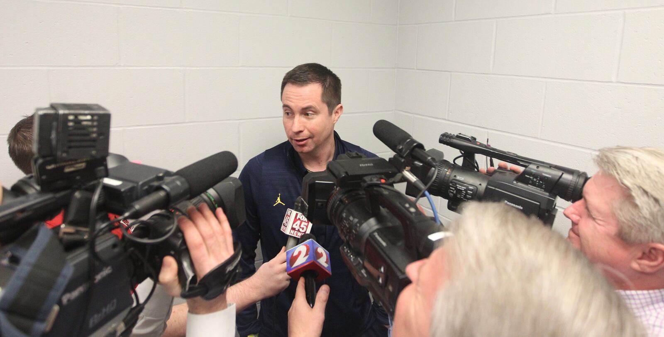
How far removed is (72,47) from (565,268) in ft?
5.98

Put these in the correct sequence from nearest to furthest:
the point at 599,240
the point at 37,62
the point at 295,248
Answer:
1. the point at 599,240
2. the point at 295,248
3. the point at 37,62

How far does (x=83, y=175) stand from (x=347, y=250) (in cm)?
59

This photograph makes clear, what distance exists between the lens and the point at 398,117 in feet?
8.56

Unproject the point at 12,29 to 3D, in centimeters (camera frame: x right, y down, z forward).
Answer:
(-116, -50, 156)

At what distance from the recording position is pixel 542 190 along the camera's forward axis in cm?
121

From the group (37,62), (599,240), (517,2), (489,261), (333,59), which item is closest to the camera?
(489,261)

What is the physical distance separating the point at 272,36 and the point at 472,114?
107 centimetres

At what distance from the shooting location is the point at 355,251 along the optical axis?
100 cm

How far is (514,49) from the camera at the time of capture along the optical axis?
196 cm

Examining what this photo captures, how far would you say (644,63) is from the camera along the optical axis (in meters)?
1.52

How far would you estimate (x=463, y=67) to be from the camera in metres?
2.21

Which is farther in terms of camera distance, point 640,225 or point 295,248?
point 295,248

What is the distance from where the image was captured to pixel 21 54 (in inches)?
62.6

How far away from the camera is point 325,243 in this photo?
1.75 meters

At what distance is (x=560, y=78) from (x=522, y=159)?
71 centimetres

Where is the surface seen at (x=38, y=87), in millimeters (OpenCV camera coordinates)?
(-1120, -310, 1642)

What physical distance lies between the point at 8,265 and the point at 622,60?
1.89 meters

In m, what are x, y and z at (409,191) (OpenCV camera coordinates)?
(0.24, 0.07, 1.35)

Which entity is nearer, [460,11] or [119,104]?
[119,104]

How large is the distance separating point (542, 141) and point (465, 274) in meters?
1.50

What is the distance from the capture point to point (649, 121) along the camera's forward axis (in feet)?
5.01

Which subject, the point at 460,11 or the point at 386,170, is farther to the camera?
the point at 460,11
